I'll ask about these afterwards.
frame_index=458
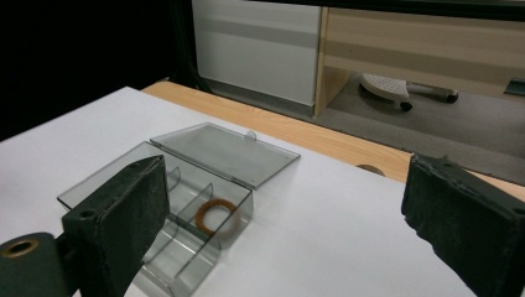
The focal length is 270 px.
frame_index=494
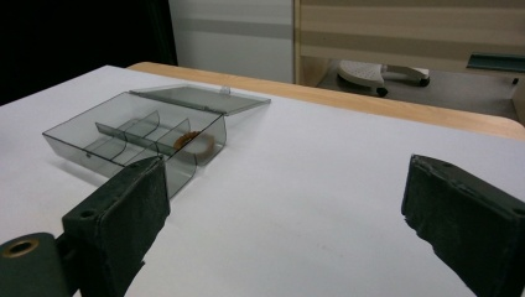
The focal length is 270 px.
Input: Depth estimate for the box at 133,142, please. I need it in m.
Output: roughly 0.343 meters
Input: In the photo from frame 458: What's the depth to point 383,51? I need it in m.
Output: roughly 1.211 meters
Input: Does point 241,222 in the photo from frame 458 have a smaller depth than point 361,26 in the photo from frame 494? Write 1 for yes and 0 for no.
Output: 1
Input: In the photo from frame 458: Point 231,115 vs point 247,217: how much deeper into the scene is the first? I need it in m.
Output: roughly 0.237 meters
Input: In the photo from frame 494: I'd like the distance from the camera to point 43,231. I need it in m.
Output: roughly 0.254 meters
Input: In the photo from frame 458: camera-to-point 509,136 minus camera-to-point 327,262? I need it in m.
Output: roughly 1.173 meters
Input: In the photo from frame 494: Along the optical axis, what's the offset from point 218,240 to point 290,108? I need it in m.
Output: roughly 0.180 meters
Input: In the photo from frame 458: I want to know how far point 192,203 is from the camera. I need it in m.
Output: roughly 0.307 meters
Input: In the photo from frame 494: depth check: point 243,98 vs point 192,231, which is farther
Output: point 243,98
